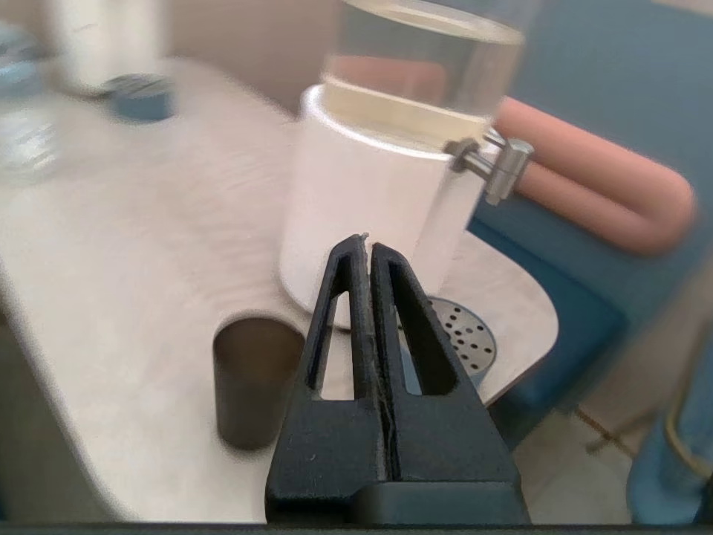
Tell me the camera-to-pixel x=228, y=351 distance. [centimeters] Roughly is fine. 41 centimetres.
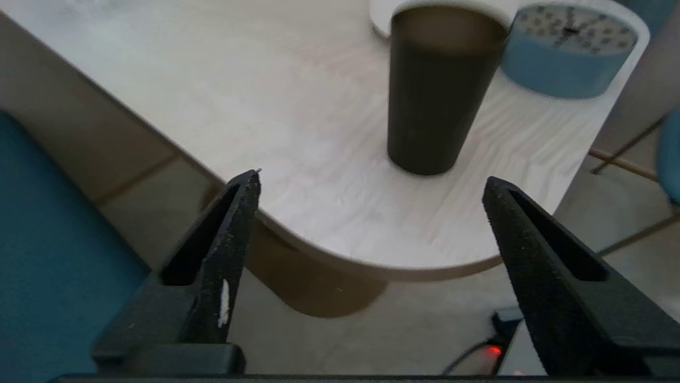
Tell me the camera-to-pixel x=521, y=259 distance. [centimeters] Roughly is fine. 10 centimetres.
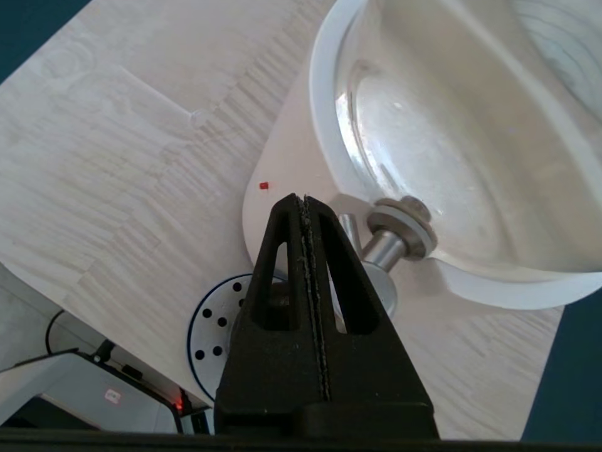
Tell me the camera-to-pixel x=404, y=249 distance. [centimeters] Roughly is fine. 18 centimetres.
